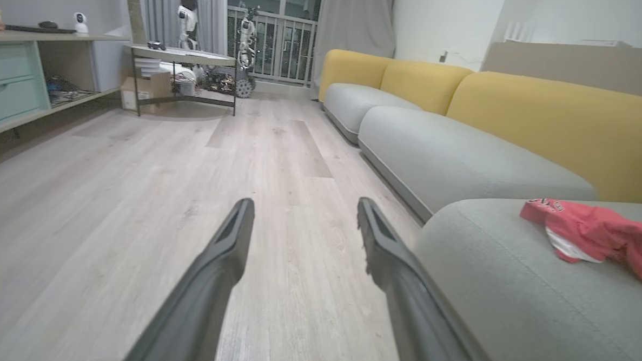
1. How far does the spot at pixel 249,18 lie from the point of view of this shot?
The spot at pixel 249,18 sits about 281.8 centimeters away.
2. Say which is nearer to the lens: the spot at pixel 325,279 or the spot at pixel 53,114.
Pretty sure it's the spot at pixel 325,279.
3. Please tell me the depth of the spot at pixel 71,176 as seen from the camera.
About 103.9 centimeters.
4. For this photo, is the spot at pixel 158,123 or the spot at pixel 98,214 closer to the camera?
The spot at pixel 98,214, by the look of it.
5. How far from the camera would you say the spot at pixel 472,288 is?
51.4 centimeters from the camera.
